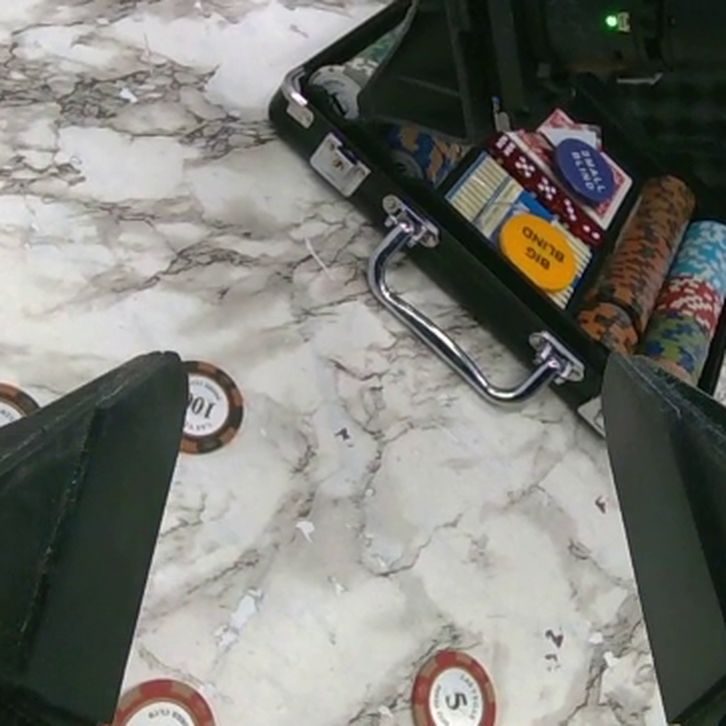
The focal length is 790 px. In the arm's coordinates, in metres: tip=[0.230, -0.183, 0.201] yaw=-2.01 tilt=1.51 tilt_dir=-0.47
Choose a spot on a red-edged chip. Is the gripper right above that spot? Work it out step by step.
Red-edged chip: pixel (454, 696)
Where the gripper would land: (135, 593)
Gap right in the image: about 0.135 m
Gap up in the image: about -0.023 m
Image right, in the arm's axes = (cos(yaw), sin(yaw)) = (cos(-2.01), sin(-2.01)) = (-0.425, -0.905)
Image up, in the arm's axes = (-sin(yaw), cos(yaw)) = (0.905, -0.425)
Move = gap right * image right + gap up * image up = 0.135 * (-0.425, -0.905) + (-0.023) * (0.905, -0.425) = (-0.078, -0.112) m
New position = tip + move = (0.230, -0.183) + (-0.078, -0.112) = (0.152, -0.295) m
Distance to move = sqrt((-0.078)^2 + (-0.112)^2) = 0.136 m
Lined up (within 0.02 m)? 0.136 >= 0.02, so no
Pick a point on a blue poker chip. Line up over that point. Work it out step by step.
Blue poker chip: pixel (588, 173)
Where the gripper would land: (135, 593)
Gap right in the image: about 0.214 m
Gap up in the image: about 0.275 m
Image right, in the arm's axes = (cos(yaw), sin(yaw)) = (cos(-2.01), sin(-2.01)) = (-0.425, -0.905)
Image up, in the arm's axes = (-sin(yaw), cos(yaw)) = (0.905, -0.425)
Move = gap right * image right + gap up * image up = 0.214 * (-0.425, -0.905) + 0.275 * (0.905, -0.425) = (0.158, -0.311) m
New position = tip + move = (0.230, -0.183) + (0.158, -0.311) = (0.388, -0.494) m
Distance to move = sqrt(0.158^2 + (-0.311)^2) = 0.349 m
Lined up before moving (within 0.02 m)? 0.349 >= 0.02, so no
